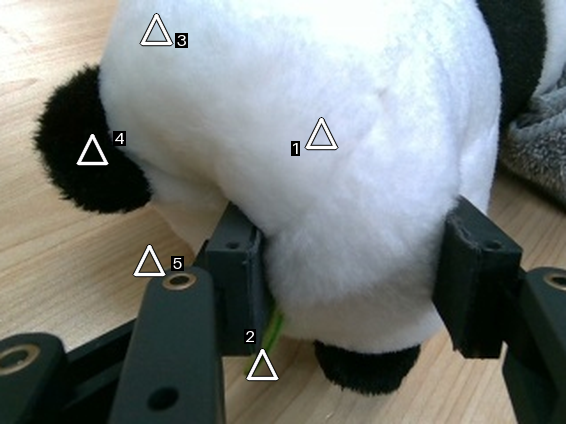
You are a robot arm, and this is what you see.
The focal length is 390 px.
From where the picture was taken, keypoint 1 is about 0.073m away.
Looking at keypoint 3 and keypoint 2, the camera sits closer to keypoint 3.
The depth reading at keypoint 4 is 0.096m.
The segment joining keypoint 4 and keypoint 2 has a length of 0.090m.
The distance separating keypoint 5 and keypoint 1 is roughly 0.099m.
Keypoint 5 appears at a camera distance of 0.147m.
